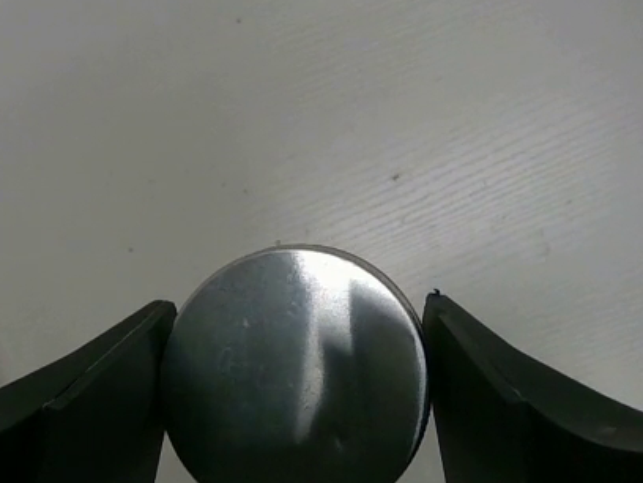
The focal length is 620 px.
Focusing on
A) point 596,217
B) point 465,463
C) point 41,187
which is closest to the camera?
point 465,463

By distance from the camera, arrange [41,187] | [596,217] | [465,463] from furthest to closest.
[41,187]
[596,217]
[465,463]

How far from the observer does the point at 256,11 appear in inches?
11.83

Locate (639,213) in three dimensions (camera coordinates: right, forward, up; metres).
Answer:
(0.142, 0.275, 0.012)

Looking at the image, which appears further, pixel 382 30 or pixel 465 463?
pixel 382 30

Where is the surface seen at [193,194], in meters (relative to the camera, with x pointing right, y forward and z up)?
(-0.060, 0.292, 0.022)

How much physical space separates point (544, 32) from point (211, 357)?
23.9cm

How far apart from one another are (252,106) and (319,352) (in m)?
0.195

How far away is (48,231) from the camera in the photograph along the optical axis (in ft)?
0.971

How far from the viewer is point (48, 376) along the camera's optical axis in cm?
9.8

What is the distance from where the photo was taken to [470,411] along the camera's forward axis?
0.104m

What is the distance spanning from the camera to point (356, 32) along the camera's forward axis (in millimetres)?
295

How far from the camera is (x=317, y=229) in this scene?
0.286 metres

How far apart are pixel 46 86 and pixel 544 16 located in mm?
244

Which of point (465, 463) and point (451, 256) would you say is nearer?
point (465, 463)

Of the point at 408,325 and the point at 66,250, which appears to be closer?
the point at 408,325

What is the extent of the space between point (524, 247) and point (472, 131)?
5.8 cm

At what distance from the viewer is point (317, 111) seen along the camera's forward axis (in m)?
0.292

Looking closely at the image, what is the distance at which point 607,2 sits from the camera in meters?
0.288

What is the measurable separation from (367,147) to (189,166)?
0.085 m

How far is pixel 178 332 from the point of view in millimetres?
128

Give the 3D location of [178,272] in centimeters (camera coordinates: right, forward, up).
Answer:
(-6.6, 28.8, -1.4)

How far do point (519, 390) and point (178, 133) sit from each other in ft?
0.791
